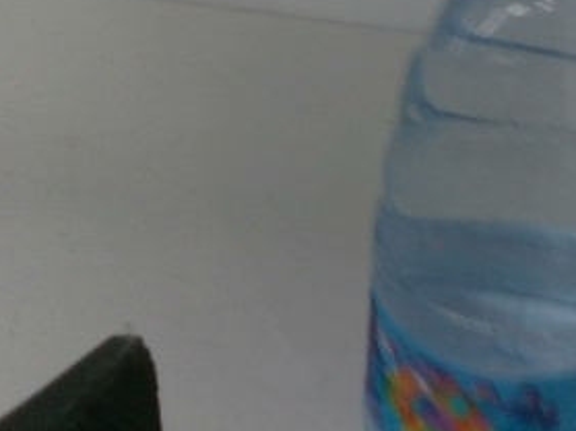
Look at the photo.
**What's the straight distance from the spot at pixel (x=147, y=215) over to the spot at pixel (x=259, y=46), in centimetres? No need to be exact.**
15 centimetres or so.

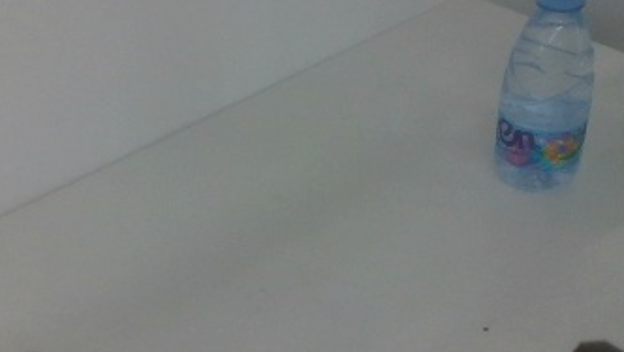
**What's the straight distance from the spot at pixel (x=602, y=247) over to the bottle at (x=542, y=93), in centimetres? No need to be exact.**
12 centimetres or so.

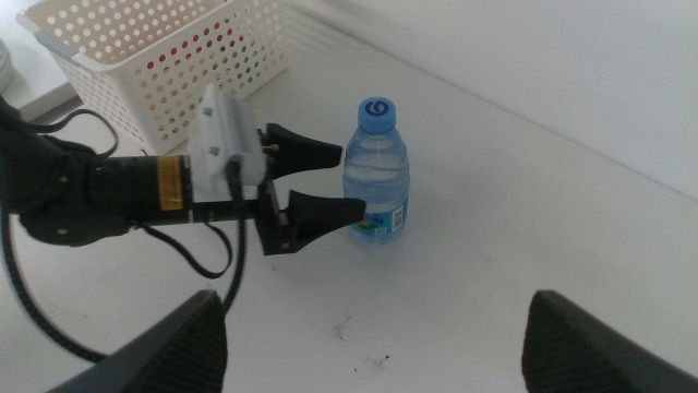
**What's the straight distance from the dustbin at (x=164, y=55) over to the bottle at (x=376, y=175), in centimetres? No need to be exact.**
27 centimetres or so.

